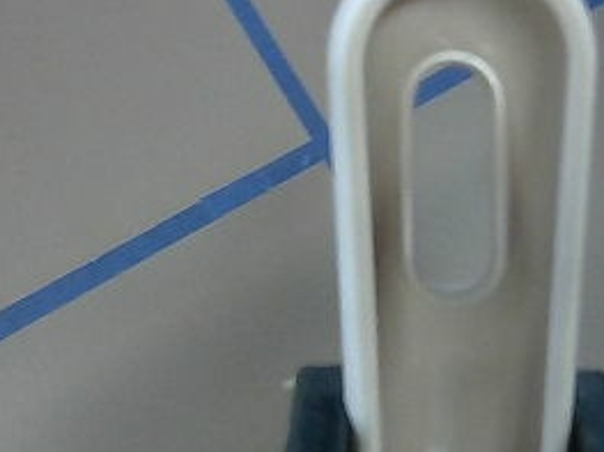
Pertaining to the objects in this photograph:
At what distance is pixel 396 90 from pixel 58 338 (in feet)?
0.969

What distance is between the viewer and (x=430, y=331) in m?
0.157

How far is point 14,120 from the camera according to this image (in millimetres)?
435

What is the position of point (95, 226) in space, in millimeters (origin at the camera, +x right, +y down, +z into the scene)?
(-83, 0, 432)

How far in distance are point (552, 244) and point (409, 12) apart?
0.037 meters

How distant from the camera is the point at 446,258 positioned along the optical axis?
1.539 ft

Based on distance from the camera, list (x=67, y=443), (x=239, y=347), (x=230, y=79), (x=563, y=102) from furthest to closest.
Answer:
(x=230, y=79), (x=239, y=347), (x=67, y=443), (x=563, y=102)

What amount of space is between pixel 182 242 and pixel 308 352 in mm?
69

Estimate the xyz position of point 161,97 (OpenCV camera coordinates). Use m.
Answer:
(-0.059, -0.055, 0.454)

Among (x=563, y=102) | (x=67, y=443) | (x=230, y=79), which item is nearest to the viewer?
(x=563, y=102)

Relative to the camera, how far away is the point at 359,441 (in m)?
0.141

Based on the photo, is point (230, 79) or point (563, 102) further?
point (230, 79)

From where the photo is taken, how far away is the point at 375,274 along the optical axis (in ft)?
0.495

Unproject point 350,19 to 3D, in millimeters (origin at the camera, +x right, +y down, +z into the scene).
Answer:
(6, -25, 129)

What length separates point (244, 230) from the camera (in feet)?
1.468

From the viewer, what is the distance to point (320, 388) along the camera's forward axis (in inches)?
5.81

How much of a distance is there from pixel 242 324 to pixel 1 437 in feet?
0.329

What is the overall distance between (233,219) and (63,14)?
0.366 feet

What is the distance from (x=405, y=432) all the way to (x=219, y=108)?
315mm

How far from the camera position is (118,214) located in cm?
43.6

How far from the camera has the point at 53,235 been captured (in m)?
0.427

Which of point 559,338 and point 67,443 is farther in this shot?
point 67,443
